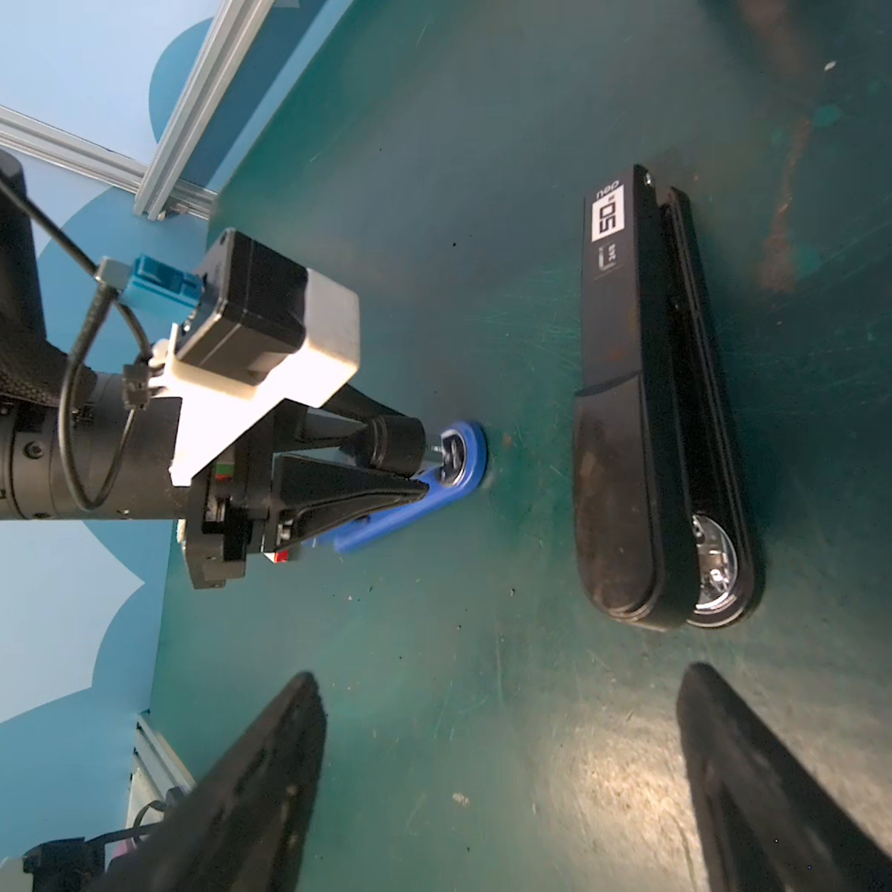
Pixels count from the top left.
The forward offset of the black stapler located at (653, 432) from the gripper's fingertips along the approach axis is 0.063 m.
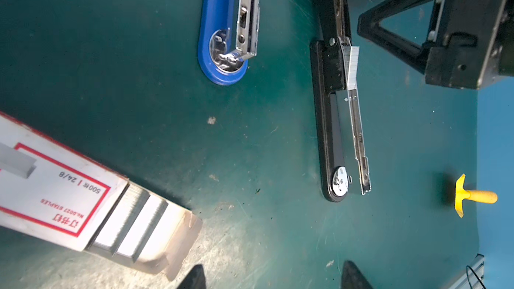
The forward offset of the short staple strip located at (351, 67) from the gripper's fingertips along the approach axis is 0.155 m.
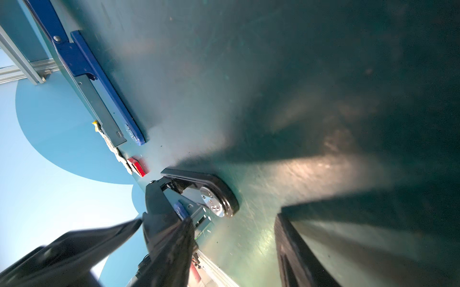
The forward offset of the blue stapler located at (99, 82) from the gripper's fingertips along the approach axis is 0.153 m.
